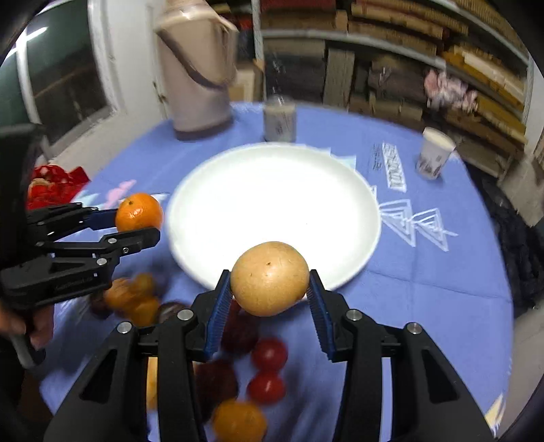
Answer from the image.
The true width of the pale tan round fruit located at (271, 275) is 4 cm.
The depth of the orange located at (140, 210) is 16 cm.
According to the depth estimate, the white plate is 29 cm from the camera.
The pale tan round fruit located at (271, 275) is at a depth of 10 cm.
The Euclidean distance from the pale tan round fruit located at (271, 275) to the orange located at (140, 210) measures 13 cm.
